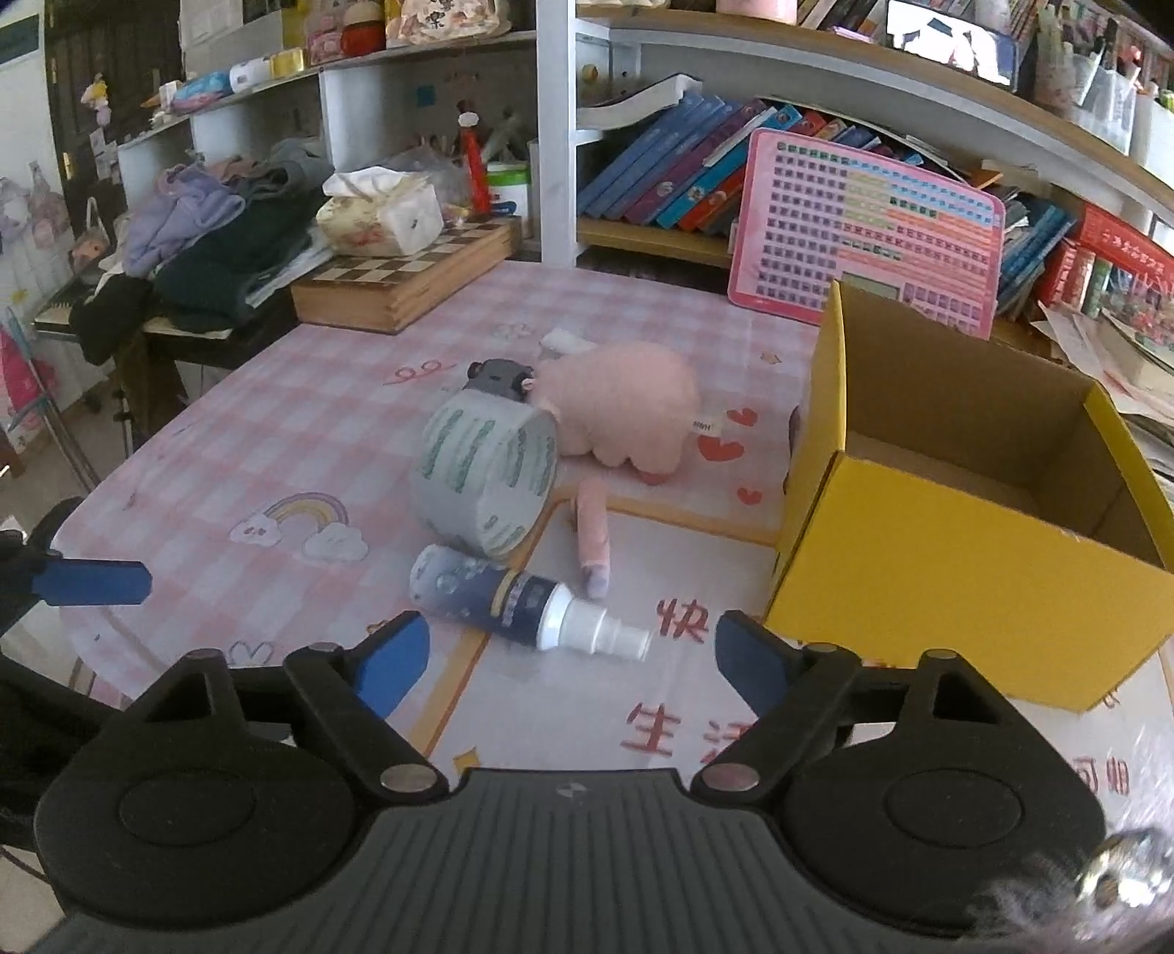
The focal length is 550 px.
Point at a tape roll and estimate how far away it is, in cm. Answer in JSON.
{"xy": [483, 475], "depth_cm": 24.9}
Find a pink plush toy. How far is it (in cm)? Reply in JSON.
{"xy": [621, 402], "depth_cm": 32.3}
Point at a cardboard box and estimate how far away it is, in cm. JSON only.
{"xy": [976, 501], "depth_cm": 16.8}
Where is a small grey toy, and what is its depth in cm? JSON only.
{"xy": [499, 376], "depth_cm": 35.9}
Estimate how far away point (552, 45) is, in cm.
46.0
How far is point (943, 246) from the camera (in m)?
0.461
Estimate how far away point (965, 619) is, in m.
0.203
